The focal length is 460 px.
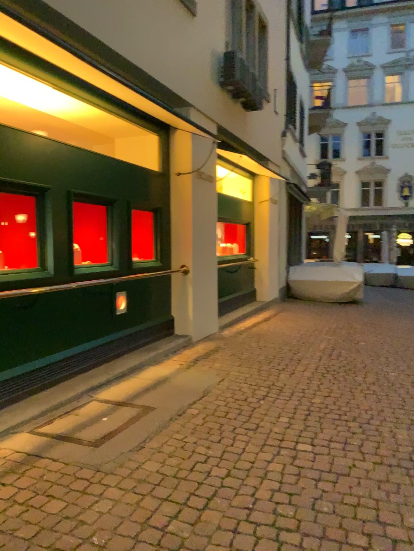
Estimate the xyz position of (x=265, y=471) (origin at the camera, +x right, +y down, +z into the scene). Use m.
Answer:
(0.35, 1.19, 2.70)

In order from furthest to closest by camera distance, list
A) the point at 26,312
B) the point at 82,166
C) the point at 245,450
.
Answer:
the point at 82,166
the point at 26,312
the point at 245,450

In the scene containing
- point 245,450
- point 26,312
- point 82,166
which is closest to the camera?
point 245,450

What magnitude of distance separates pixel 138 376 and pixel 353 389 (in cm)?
202

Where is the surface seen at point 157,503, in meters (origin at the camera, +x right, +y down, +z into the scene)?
(-0.25, 1.20, 2.34)

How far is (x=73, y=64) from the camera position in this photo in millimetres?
3191

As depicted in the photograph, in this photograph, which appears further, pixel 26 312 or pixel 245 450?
pixel 26 312

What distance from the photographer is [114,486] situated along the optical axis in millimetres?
2471

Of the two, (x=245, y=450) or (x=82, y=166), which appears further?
(x=82, y=166)

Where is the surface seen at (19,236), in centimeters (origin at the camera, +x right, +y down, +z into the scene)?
(-161, -28, 395)

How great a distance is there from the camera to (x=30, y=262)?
13.3ft

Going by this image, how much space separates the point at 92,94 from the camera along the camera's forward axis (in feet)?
14.2

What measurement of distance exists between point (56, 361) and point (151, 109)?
2490 mm

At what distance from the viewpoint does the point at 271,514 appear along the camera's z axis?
2.28m

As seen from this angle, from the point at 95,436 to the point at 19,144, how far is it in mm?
2305

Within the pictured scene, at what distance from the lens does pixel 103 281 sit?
4.82 metres

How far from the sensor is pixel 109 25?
4281mm

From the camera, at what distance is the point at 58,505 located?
2.27 m

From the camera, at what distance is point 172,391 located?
4.01 m

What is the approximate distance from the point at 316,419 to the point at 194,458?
3.73 feet

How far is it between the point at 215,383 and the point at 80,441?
5.32 feet

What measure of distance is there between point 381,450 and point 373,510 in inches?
29.0
